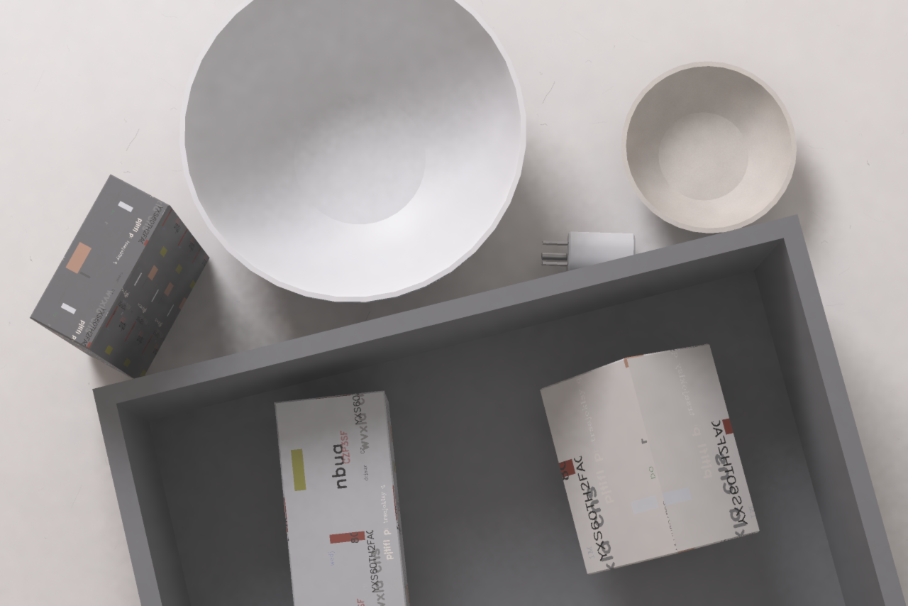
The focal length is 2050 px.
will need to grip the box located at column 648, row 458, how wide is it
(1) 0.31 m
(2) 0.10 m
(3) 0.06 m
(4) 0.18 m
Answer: 2
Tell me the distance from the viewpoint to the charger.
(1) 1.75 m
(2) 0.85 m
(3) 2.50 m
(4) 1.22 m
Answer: 4
